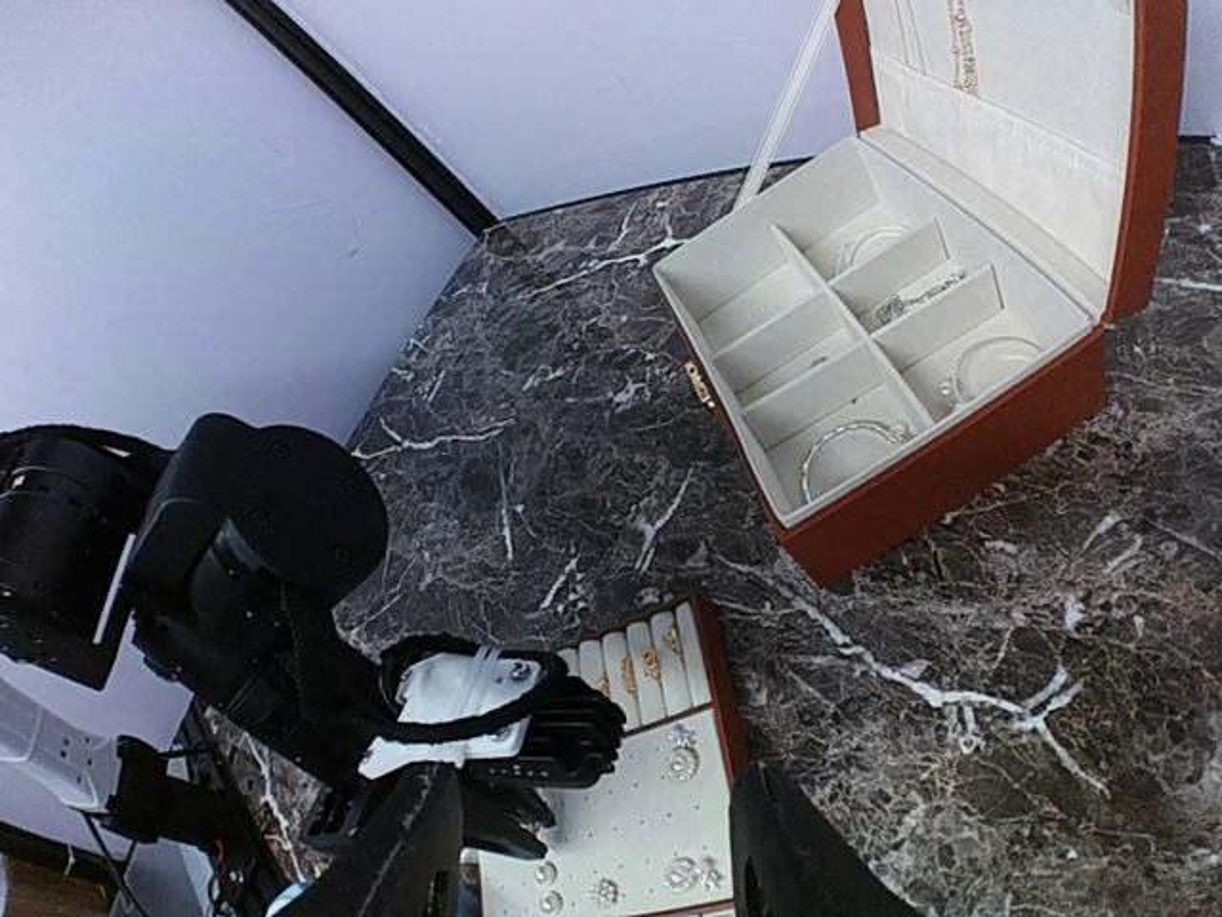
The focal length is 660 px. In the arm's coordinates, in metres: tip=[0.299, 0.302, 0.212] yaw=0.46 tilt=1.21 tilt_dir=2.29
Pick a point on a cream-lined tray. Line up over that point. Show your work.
Cream-lined tray: at (652, 830)
Going straight down, the gripper lands at: (873, 840)
Error right in the picture ≈ -0.094 m
Error up in the picture ≈ 0.018 m
Picture right, in the arm's axes = (cos(yaw), sin(yaw)) = (cos(0.46), sin(0.46)) = (0.896, 0.444)
Picture up, in the arm's axes = (-sin(yaw), cos(yaw)) = (-0.444, 0.896)
Move = error right × picture right + error up × picture up = -0.094 × (0.896, 0.444) + 0.018 × (-0.444, 0.896) = (-0.092, -0.026) m
Goal = tip + move = (0.299, 0.302) + (-0.092, -0.026) = (0.207, 0.276) m
Distance to move = √((-0.092)² + (-0.026)²) = 0.096 m
Lined up before moving (within 0.02 m)? 0.096 ≥ 0.02, so no
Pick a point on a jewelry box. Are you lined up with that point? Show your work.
Jewelry box: at (951, 297)
Going straight down, the gripper lands at: (873, 840)
Error right in the picture ≈ 0.113 m
Error up in the picture ≈ 0.234 m
Picture right, in the arm's axes = (cos(yaw), sin(yaw)) = (cos(0.46), sin(0.46)) = (0.896, 0.444)
Picture up, in the arm's axes = (-sin(yaw), cos(yaw)) = (-0.444, 0.896)
Move = error right × picture right + error up × picture up = 0.113 × (0.896, 0.444) + 0.234 × (-0.444, 0.896) = (-0.003, 0.260) m
Goal = tip + move = (0.299, 0.302) + (-0.003, 0.260) = (0.296, 0.562) m
Distance to move = √((-0.003)² + 0.260²) = 0.260 m
Lined up (within 0.02 m)? 0.260 ≥ 0.02, so no
